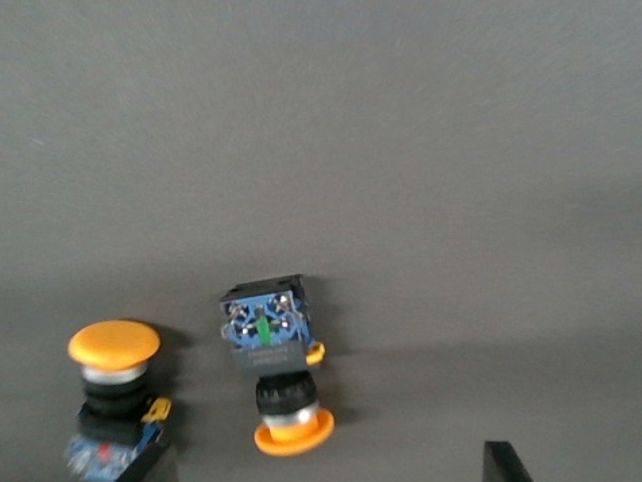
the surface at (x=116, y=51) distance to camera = 240 millimetres
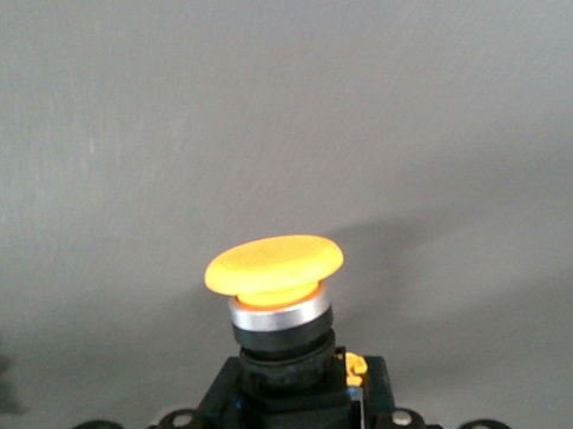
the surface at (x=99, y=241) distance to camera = 202 millimetres
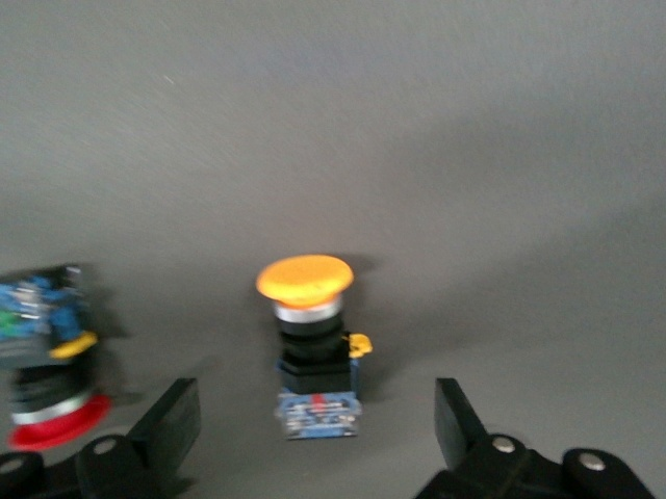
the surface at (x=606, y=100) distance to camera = 164 millimetres
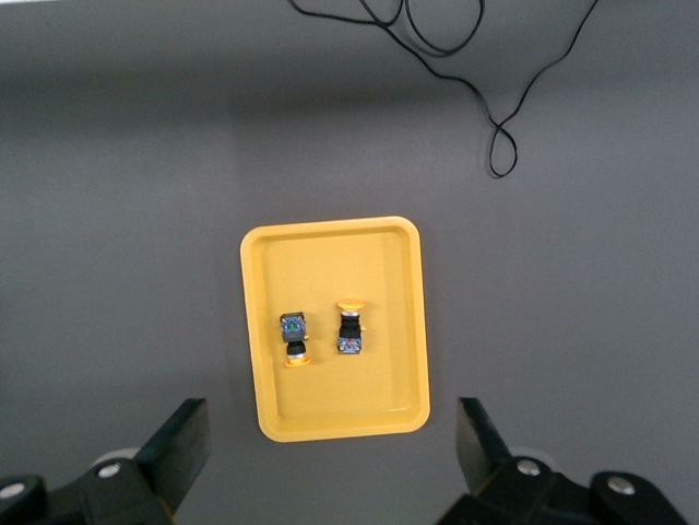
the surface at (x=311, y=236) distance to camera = 647 millimetres
